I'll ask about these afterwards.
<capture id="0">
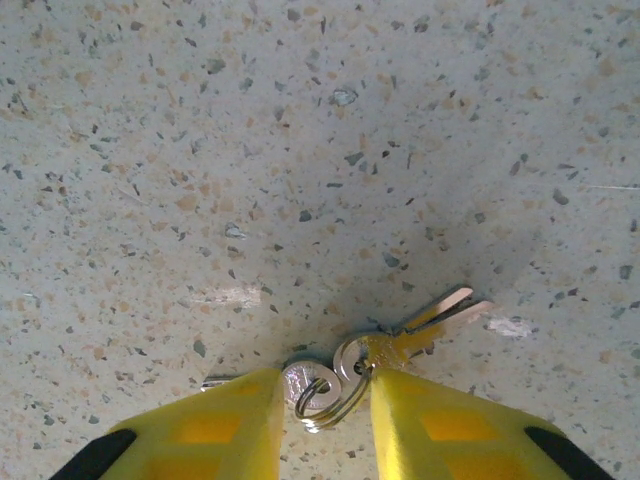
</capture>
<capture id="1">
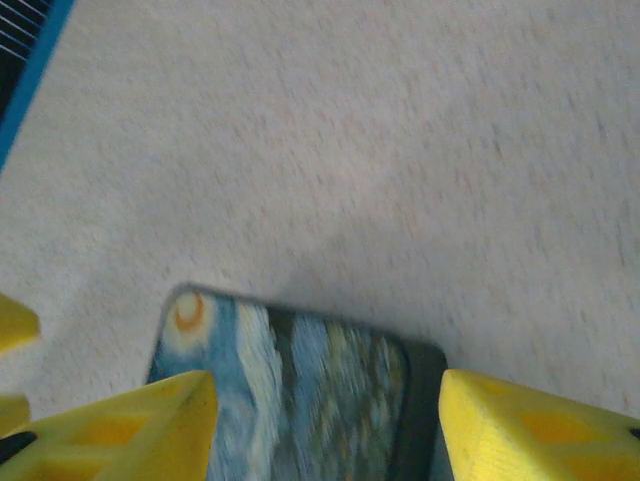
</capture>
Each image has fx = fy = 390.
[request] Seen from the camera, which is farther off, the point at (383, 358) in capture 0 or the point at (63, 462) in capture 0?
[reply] The point at (63, 462) in capture 0.
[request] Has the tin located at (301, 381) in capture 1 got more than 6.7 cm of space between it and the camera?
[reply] Yes.
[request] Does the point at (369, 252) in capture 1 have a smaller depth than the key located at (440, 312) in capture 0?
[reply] No.
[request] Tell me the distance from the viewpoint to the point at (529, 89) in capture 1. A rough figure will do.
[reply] Approx. 21 cm.
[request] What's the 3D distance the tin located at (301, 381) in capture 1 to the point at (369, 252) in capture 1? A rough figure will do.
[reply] Approx. 10 cm.
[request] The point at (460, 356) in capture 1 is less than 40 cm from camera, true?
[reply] Yes.
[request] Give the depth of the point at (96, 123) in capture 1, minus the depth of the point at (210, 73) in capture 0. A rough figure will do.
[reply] 34 cm.
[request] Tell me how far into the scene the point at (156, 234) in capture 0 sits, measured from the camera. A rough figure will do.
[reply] Approx. 10 cm.
